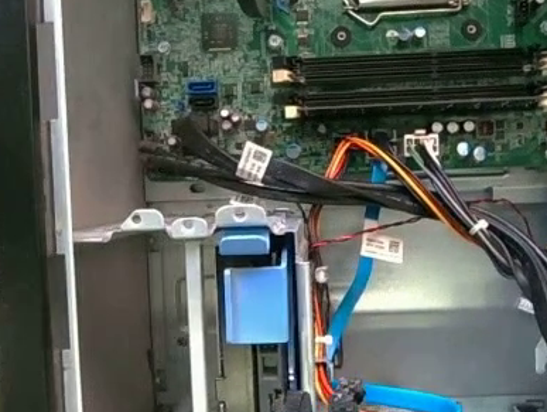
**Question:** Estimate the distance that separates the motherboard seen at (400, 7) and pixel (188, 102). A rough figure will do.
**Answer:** The distance is about 135 mm.

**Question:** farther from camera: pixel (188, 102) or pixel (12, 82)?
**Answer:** Probably pixel (188, 102).

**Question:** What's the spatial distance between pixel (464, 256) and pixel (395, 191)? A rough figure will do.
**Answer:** About 92 mm, straight-line.

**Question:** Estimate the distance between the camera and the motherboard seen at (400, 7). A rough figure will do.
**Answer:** Roughly 322 mm from the viewpoint.

